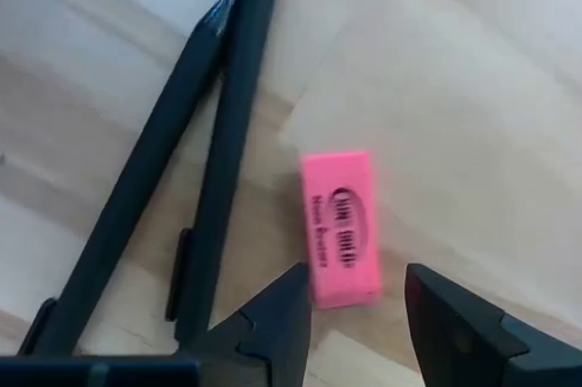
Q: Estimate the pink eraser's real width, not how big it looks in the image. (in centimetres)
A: about 2.2 centimetres
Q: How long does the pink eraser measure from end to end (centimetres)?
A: about 4.9 centimetres
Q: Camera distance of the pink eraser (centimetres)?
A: about 11.9 centimetres
